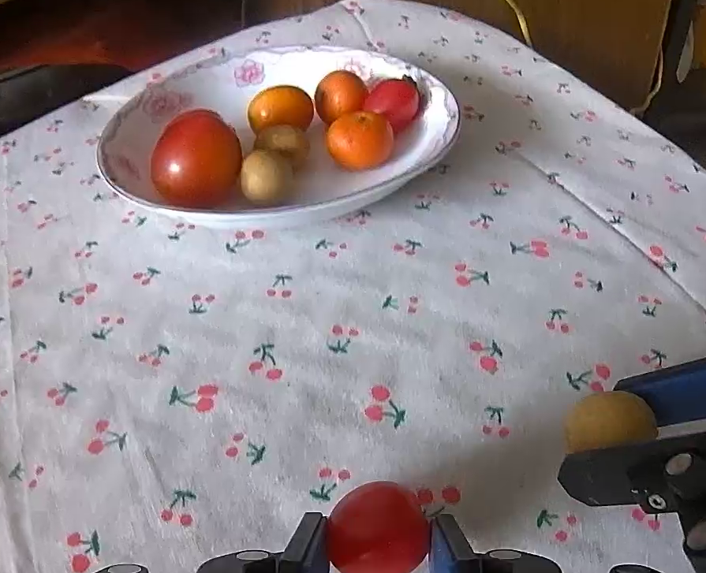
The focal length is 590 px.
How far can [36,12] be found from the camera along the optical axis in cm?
42.1

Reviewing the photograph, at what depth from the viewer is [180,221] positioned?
28.2 cm

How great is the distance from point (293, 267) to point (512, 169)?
13.6 cm

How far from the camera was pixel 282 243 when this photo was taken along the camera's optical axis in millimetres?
266

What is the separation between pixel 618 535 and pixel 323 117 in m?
0.254

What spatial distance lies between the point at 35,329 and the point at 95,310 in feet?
0.095

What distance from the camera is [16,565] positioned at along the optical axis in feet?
0.506

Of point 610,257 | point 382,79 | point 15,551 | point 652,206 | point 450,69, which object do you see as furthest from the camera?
point 450,69

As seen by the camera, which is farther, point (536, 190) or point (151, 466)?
point (536, 190)

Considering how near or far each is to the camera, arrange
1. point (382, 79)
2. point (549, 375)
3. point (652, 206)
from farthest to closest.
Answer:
1. point (382, 79)
2. point (652, 206)
3. point (549, 375)

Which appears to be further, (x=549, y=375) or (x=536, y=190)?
(x=536, y=190)

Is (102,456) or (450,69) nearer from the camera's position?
(102,456)

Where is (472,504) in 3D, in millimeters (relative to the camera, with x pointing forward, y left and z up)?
(172, -37, -68)

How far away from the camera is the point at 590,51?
1.861 ft

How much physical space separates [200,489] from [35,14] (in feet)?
1.483

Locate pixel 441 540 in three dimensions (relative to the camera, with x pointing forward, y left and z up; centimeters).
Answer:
(11.7, -1.9, -5.4)

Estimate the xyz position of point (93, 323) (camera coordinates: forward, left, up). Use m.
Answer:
(0.233, 0.110, -0.012)

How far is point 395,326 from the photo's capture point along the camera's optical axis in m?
0.228

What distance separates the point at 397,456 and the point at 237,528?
0.057m

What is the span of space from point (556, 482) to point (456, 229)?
13.2 centimetres

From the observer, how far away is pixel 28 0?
0.434 metres

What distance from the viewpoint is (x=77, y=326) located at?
0.232 m

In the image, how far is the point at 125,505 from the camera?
0.172m
